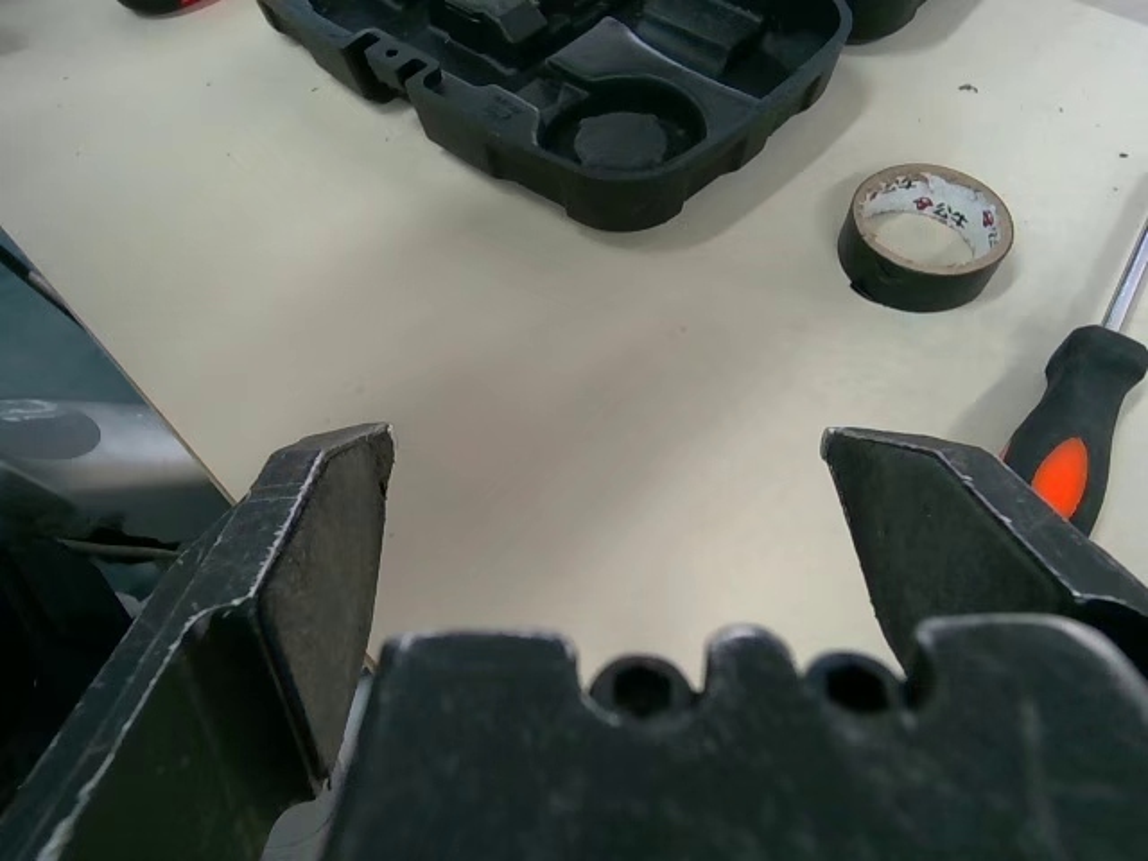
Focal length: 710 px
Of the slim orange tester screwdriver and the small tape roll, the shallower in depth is the slim orange tester screwdriver.
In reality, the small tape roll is 2.0 in wide.
